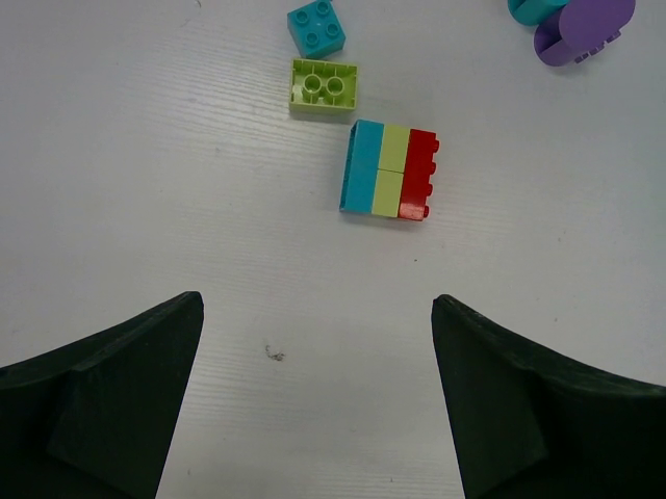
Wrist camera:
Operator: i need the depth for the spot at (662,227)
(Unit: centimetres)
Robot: 34.2 centimetres
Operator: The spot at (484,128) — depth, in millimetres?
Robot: 319 millimetres
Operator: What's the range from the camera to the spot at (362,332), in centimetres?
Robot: 32.3 centimetres
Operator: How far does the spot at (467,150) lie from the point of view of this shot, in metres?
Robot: 0.320 metres
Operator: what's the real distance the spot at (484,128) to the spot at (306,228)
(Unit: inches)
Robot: 6.3 inches
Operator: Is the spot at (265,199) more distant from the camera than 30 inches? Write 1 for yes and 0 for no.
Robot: 0
